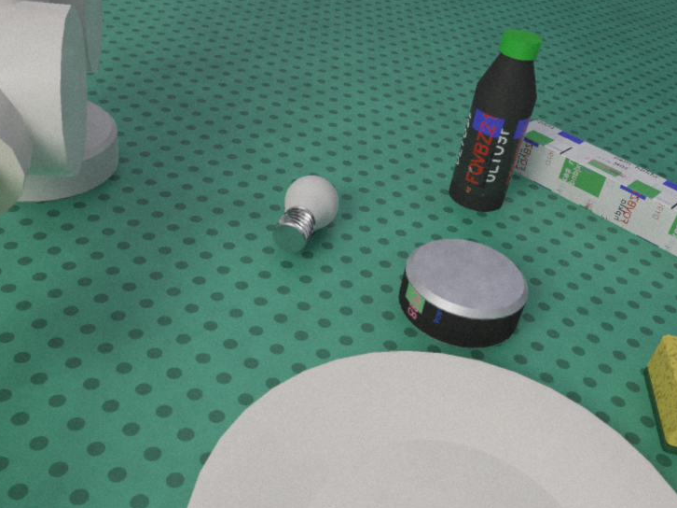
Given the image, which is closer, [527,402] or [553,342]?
[527,402]

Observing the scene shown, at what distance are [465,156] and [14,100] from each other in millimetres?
361

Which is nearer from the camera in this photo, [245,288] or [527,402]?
[527,402]

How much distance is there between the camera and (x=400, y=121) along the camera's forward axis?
2.439 ft

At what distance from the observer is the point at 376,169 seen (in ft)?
2.154

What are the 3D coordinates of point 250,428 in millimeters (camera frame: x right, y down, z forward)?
(-46, 92, 380)

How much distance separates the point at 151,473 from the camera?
0.370m

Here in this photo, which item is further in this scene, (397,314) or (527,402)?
(397,314)

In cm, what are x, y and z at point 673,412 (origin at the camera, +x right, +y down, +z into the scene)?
(19.9, 9.4, 42.4)

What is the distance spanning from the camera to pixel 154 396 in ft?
1.349

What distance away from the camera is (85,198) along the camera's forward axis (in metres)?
0.558

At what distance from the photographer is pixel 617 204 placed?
2.057 feet

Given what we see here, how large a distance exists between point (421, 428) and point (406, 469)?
0.098 ft

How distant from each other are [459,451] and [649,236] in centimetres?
31.8

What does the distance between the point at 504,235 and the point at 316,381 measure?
253 millimetres

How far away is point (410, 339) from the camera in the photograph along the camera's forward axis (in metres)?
0.479

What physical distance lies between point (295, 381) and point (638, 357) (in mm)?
248

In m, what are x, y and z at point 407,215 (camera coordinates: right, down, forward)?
(0.057, -0.032, 0.602)

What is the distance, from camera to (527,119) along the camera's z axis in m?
0.578

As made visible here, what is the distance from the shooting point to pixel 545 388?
1.413 feet

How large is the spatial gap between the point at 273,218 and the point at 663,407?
309 mm
